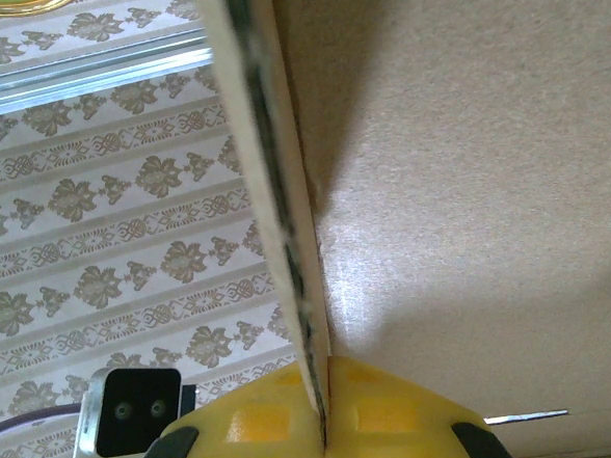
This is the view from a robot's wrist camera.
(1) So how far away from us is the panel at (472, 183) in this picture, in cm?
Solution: About 7.3cm.
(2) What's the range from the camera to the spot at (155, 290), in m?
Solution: About 0.648m.
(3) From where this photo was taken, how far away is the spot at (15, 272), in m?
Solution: About 0.631m.
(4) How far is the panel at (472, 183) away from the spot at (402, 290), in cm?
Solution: About 3.2cm.
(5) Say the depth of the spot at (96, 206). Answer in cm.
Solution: About 64.3cm.
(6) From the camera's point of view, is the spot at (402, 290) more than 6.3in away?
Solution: No.
